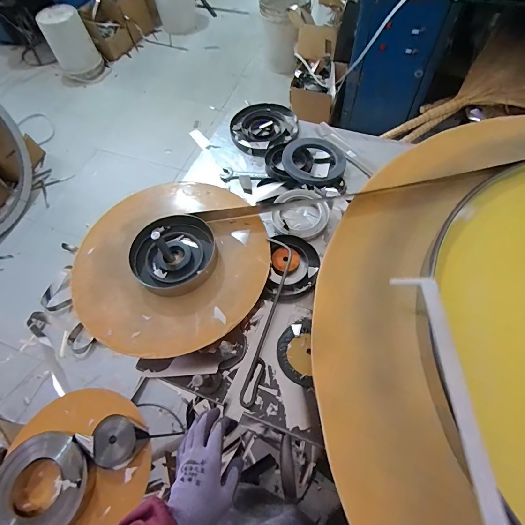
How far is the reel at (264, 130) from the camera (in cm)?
88.6
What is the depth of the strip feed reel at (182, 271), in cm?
63.3
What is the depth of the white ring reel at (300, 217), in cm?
73.0
